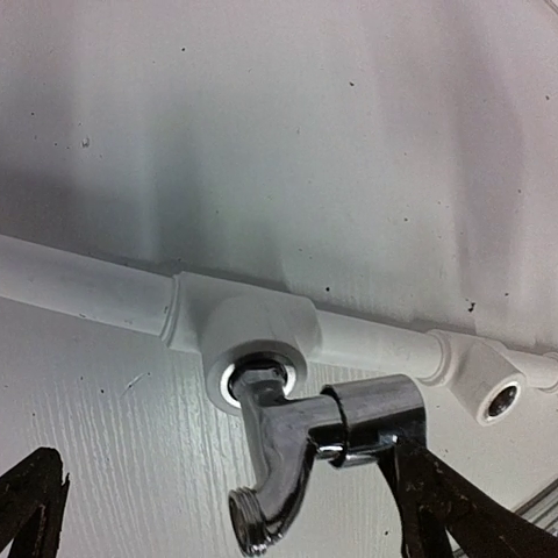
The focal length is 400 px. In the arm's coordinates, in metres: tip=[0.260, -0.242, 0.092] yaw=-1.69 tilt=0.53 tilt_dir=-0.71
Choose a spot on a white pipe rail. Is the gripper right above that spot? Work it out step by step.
White pipe rail: at (71, 284)
Spot straight below the gripper: (175, 376)
Gap right in the image: about -0.046 m
Gap up in the image: about 0.047 m
Image right, in the arm's axes = (cos(yaw), sin(yaw)) = (cos(-1.69), sin(-1.69)) = (-0.119, -0.993)
Image up, in the arm's axes = (-sin(yaw), cos(yaw)) = (0.993, -0.119)
Move = gap right * image right + gap up * image up = -0.046 * (-0.119, -0.993) + 0.047 * (0.993, -0.119) = (0.052, 0.040) m
New position = tip + move = (0.260, -0.242) + (0.052, 0.040) = (0.312, -0.202) m
Distance to move = sqrt(0.052^2 + 0.040^2) = 0.066 m
Lined up (within 0.02 m)? 0.066 >= 0.02, so no
